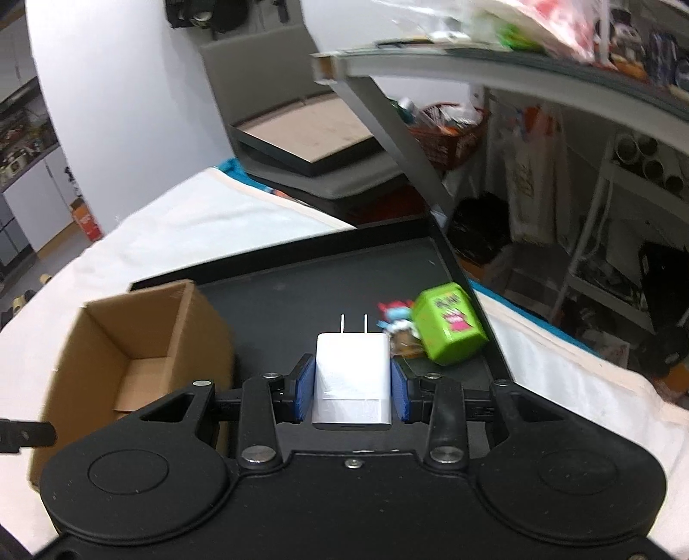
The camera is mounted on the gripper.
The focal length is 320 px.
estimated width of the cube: 51 millimeters
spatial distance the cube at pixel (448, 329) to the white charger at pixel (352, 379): 134 millimeters
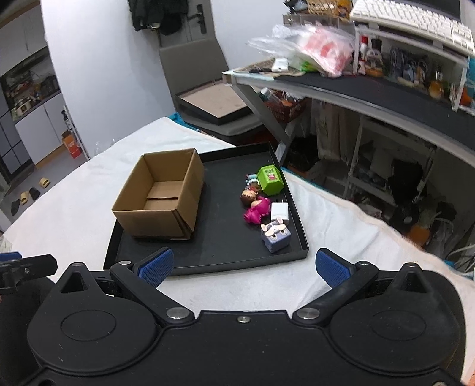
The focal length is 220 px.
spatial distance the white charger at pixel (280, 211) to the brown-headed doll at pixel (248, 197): 76 millimeters
